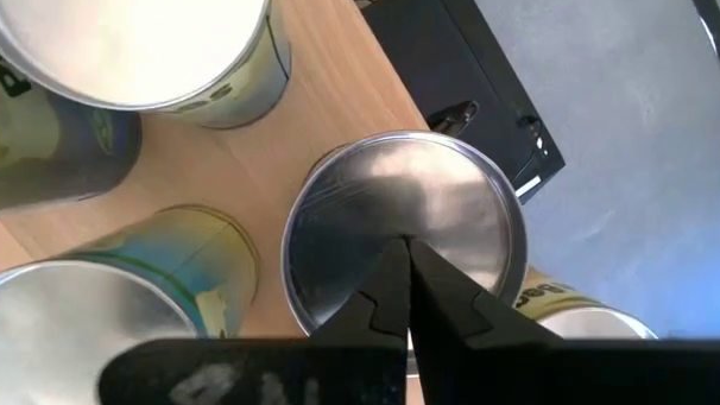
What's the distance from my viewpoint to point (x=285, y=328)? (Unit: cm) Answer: 20.0 cm from the camera.
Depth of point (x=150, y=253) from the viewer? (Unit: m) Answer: Looks like 0.112 m.
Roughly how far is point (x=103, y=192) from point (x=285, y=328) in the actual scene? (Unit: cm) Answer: ~10.8 cm
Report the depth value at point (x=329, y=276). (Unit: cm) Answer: Roughly 11.4 cm from the viewpoint.
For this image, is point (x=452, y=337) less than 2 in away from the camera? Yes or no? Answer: no
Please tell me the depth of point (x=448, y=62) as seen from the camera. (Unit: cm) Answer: Point (x=448, y=62) sits about 69.5 cm away.
